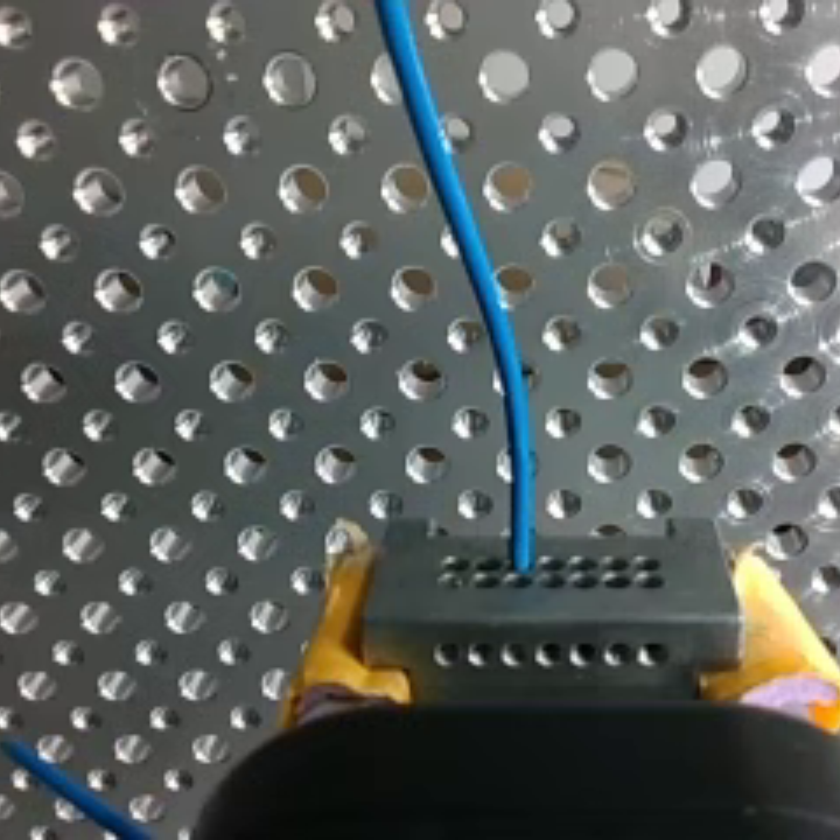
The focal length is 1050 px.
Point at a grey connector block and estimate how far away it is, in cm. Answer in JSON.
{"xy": [603, 628], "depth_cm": 11.3}
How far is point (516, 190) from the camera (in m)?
0.206
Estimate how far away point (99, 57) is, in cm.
19.6
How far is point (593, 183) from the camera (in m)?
0.205
